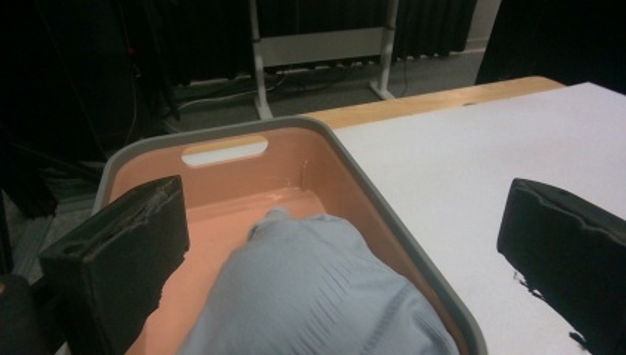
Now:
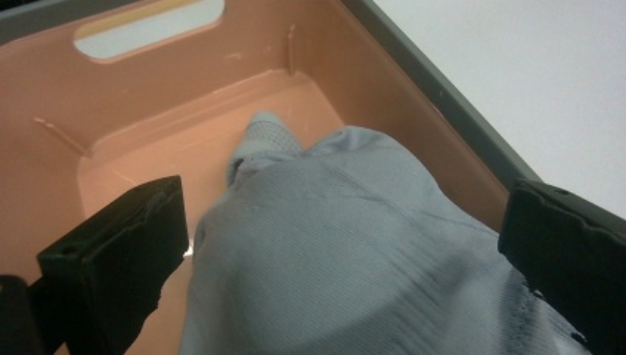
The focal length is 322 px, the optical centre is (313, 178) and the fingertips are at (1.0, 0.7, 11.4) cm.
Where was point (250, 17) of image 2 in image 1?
[282, 153]
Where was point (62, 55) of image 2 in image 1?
[173, 161]
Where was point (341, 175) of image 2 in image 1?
[309, 228]
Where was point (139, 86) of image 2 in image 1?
[208, 184]
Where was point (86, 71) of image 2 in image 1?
[182, 171]
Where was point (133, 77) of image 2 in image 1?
[206, 178]
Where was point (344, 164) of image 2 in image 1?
[313, 223]
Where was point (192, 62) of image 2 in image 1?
[243, 174]
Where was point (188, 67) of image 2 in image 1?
[239, 177]
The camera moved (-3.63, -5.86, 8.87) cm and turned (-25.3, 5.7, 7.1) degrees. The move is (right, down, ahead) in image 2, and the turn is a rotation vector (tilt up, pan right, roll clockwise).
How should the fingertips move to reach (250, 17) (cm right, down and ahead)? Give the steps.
In image 1: (282, 153)
Lens distortion: small
With the camera's turn undone = (282, 153) rotated by (25.3, -5.7, -7.1) degrees = (229, 0)
Parallax in x = 229 - 250 = -21 px
Pixels from centre = 229 - 313 = -84 px
Depth = (focal length · move right - pixels from centre · move ahead) / parallax = (322 · (-3.63) - (-84) · 8.87) / (-21) = (-1168.86 - (-745.08)) / (-21) = -423.78 / (-21) = 20.2 cm
Right of the camera = (x - centre x) · depth / focal length = (250 - 313) · 20.2 / 322 = -4.0 cm
Down from the camera = (y - centre y) · depth / focal length = (17 - 178) · 20.2 / 322 = -10.1 cm
Offset = (right, down, depth) - fingertips = (-4.0, -10.1, 20.2) - (1.0, 0.7, 11.4) = (-5.0, -10.8, 8.8) cm
Between the fingers? no
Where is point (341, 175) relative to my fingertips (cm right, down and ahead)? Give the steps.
In image 1: (309, 228)
Lens distortion: small
With the camera's turn undone = (309, 228) rotated by (25.3, -5.7, -7.1) degrees = (273, 85)
Parallax in y = 85 - 175 = -90 px
Pixels from centre = 85 - 178 = -93 px
Depth = (focal length · move down - pixels from centre · move ahead) / parallax = (322 · (-5.86) - (-93) · 8.87) / (-90) = (-1886.92 - (-824.91)) / (-90) = -1062.01 / (-90) = 11.8 cm
Right of the camera = (x - centre x) · depth / focal length = (341 - 313) · 11.8 / 322 = 1.0 cm
Down from the camera = (y - centre y) · depth / focal length = (175 - 178) · 11.8 / 322 = -0.1 cm
Offset = (right, down, depth) - fingertips = (1.0, -0.1, 11.8) - (1.0, 0.7, 11.4) = (0.0, -0.8, 0.4) cm
Between the fingers? maybe
